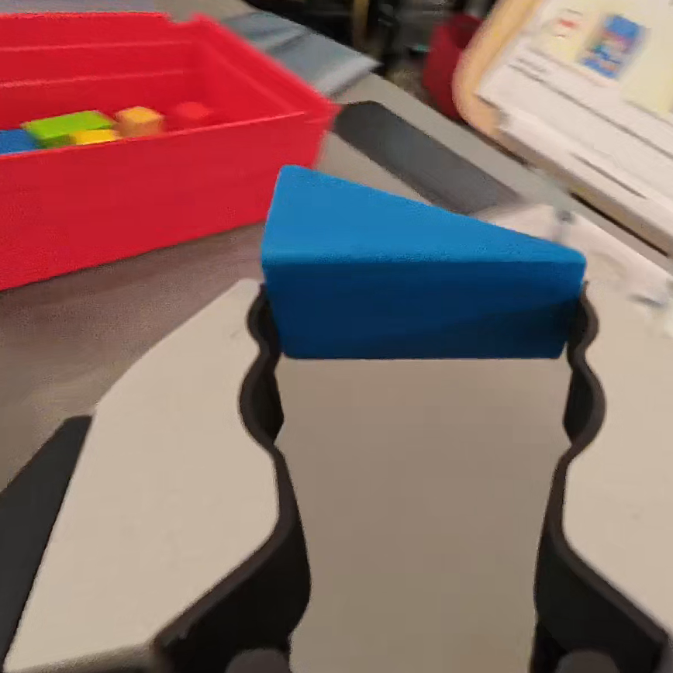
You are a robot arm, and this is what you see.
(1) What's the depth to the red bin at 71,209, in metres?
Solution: About 0.433 m.
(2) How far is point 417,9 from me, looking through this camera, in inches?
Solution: About 140.2 in.
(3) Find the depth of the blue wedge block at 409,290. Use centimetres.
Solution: About 11.3 cm.
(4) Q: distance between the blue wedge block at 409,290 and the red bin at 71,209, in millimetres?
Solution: About 374 mm.
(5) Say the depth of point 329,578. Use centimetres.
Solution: About 33.0 cm.
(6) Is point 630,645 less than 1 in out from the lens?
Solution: Nope.
